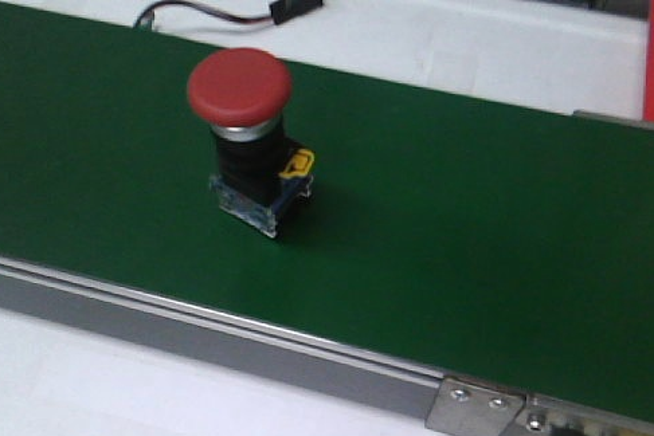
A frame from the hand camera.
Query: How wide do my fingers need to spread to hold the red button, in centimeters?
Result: 3.6
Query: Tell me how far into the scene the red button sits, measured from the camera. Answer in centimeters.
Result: 23.0
